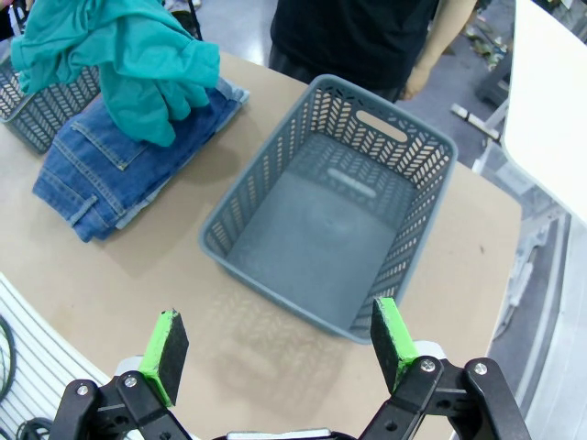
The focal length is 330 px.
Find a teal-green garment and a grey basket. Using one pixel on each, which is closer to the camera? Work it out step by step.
Teal-green garment: at (156, 69), depth: about 25.2 cm
Grey basket: at (323, 225), depth: about 49.2 cm
Compare the depths: 25.2 < 49.2
Answer: teal-green garment
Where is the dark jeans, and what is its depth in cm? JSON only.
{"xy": [280, 61], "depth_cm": 76.7}
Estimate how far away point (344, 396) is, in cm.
41.3
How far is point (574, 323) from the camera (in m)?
1.191
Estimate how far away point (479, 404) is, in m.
0.076
